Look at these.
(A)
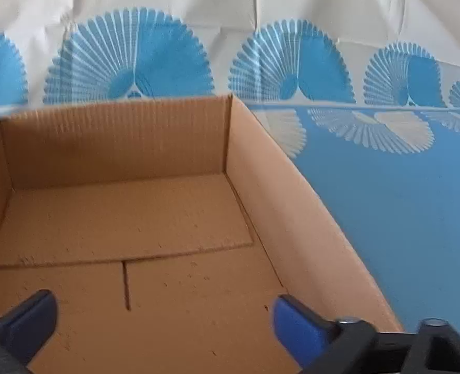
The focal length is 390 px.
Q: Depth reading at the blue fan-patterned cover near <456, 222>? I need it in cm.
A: Approximately 48.0 centimetres
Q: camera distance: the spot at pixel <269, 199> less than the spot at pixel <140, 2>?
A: Yes
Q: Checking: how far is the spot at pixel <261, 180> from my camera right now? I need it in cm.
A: Approximately 37.7 centimetres
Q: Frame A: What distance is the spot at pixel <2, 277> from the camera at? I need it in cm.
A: Approximately 31.2 centimetres
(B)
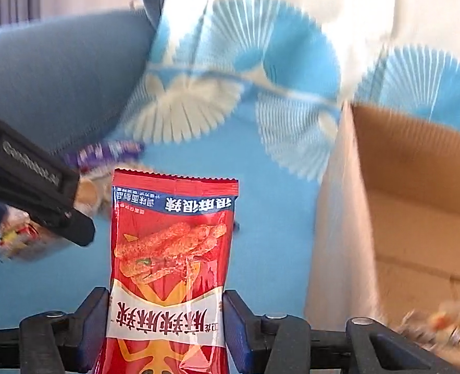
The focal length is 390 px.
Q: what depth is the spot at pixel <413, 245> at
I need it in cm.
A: Approximately 37.3 centimetres
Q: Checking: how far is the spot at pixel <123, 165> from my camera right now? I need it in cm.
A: Approximately 46.3 centimetres
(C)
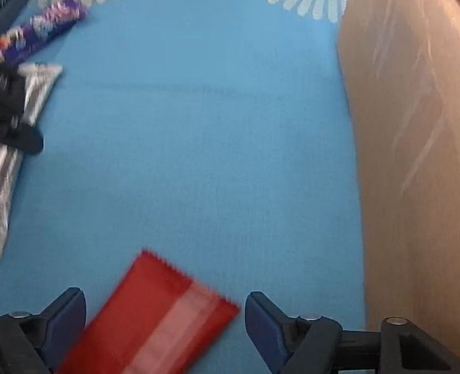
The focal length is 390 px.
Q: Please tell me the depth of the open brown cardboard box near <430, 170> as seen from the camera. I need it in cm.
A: Approximately 13.6 centimetres
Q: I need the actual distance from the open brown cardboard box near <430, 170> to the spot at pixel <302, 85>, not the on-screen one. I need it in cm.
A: Approximately 15.6 centimetres
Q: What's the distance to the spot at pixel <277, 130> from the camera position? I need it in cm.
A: Approximately 24.7 centimetres
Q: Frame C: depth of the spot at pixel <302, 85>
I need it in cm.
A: Approximately 27.5 centimetres
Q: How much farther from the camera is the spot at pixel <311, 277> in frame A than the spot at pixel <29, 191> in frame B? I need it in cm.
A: 13.8 centimetres
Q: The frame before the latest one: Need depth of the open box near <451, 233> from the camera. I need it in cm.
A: Approximately 40.4 centimetres
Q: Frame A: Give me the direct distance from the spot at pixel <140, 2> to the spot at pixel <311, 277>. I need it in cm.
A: Approximately 51.0 centimetres
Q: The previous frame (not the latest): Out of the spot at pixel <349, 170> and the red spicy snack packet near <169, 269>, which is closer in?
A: The red spicy snack packet near <169, 269>
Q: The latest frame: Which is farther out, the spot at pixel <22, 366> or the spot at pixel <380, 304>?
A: The spot at pixel <380, 304>
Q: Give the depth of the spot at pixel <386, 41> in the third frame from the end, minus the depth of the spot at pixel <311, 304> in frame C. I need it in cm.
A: 57.5 centimetres
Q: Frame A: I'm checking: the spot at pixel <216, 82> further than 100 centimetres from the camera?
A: No
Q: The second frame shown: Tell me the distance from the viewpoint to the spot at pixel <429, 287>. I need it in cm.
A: Approximately 31.9 centimetres
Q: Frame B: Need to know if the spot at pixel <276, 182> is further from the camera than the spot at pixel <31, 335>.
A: Yes
